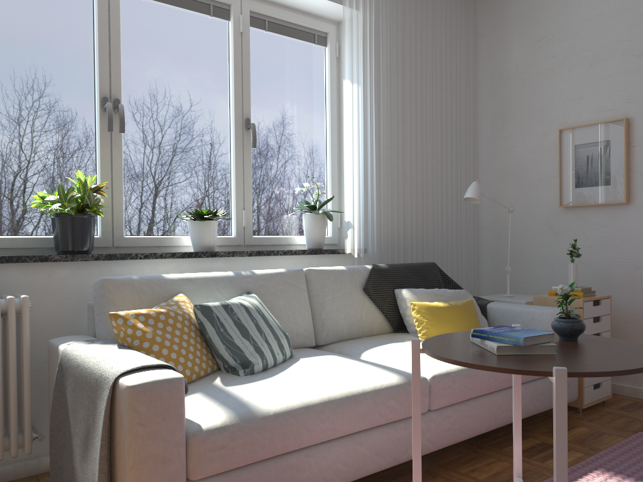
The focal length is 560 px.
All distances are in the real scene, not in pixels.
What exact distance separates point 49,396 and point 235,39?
7.07 ft

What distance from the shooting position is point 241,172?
3257 millimetres

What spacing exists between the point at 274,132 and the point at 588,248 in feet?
7.12

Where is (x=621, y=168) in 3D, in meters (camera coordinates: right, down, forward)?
(1.85, -0.51, 3.43)

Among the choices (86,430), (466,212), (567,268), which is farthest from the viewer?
(466,212)

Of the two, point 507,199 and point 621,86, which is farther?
point 507,199

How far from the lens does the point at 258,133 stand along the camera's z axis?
11.1ft

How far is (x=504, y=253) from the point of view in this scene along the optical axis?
4.14m

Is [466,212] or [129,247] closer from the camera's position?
[129,247]

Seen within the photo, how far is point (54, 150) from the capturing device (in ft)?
8.75

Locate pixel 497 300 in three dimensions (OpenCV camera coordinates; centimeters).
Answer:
(112, 32, 355)

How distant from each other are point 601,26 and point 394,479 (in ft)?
10.1

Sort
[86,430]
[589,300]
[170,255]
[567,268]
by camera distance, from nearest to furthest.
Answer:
[86,430]
[170,255]
[589,300]
[567,268]

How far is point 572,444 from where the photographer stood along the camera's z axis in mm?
2644

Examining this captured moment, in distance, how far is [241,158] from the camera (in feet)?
10.7

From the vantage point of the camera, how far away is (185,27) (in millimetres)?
3079

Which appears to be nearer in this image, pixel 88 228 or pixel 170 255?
pixel 88 228

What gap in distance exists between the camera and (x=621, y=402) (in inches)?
131

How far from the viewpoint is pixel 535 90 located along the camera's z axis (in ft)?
12.9

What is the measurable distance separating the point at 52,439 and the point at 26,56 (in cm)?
174

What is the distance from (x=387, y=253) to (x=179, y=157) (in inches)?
56.5

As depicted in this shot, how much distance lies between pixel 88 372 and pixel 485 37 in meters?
3.76

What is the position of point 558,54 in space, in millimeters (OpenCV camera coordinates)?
(1611, -1336, 3784)
